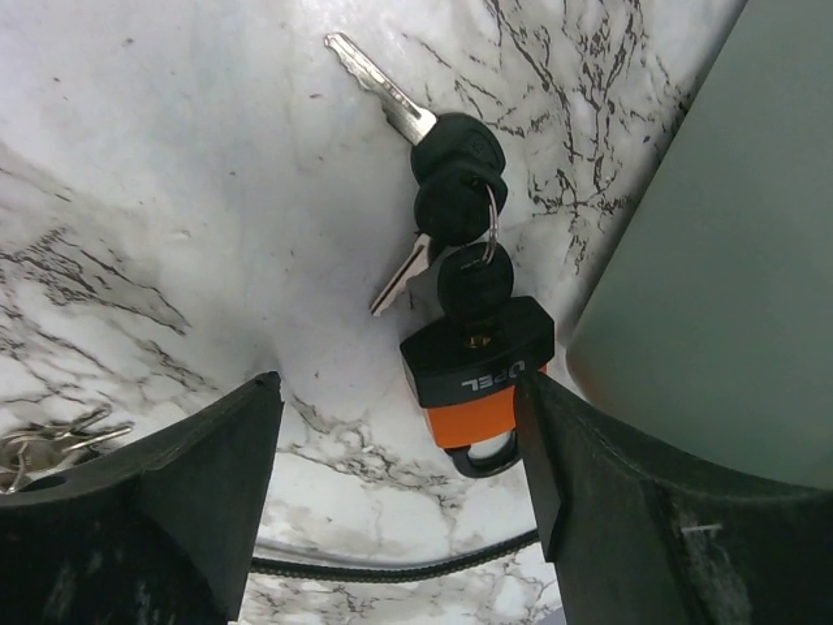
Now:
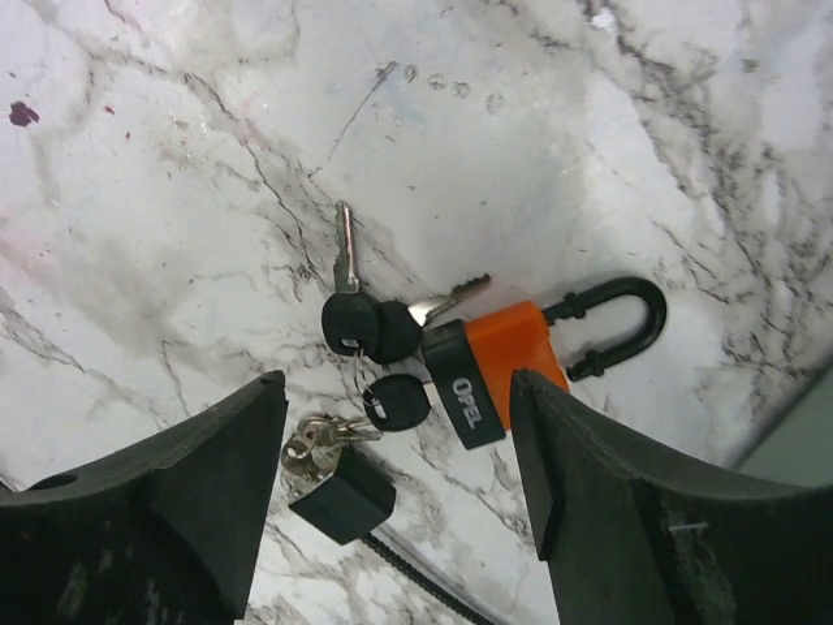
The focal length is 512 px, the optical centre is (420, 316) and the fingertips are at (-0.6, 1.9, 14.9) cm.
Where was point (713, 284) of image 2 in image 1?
[498, 114]
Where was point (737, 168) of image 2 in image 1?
out of view
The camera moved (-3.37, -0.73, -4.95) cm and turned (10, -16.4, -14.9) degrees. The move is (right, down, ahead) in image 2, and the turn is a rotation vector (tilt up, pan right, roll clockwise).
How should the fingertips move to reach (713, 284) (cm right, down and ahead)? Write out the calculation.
Match in image 1: (498, 114)
Lens distortion: small
With the camera's turn undone = (498, 114) rotated by (-10, 16.4, 14.9) degrees = (692, 243)
Shift in y = 243 − 284 = -41 px
Pixels from centre = 243 − 316 = -73 px
Depth = (focal length × move down − pixels from centre × move ahead) / shift = (512 × (-0.73) − (-73) × (-4.95)) / (-41) = (-373.76 − 361.35) / (-41) = -735.11 / (-41) = 17.9 cm
Right of the camera ≈ 10.4 cm
Down from the camera ≈ -1.1 cm
Offset = (right, down, depth) − fingertips = (10.4, -1.1, 17.9) − (-0.6, 1.9, 14.9) = (11.0, -3.0, 3.0) cm
Between the fingers? no
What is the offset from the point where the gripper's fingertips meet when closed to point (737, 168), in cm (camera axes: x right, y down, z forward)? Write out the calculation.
Match in image 1: out of view, so can't triangulate
Estimated depth ≈ 16.1 cm
Right of the camera = (x − centre x) × depth / focal length = (737 − 420) × 16.1 / 512 = 10.0 cm
Down from the camera = (y − centre y) × depth / focal length = (168 − 316) × 16.1 / 512 = -4.7 cm
Offset = (right, down, depth) − fingertips = (10.0, -4.7, 16.1) − (-0.6, 1.9, 14.9) = (10.6, -6.6, 1.2) cm
Between the fingers? no
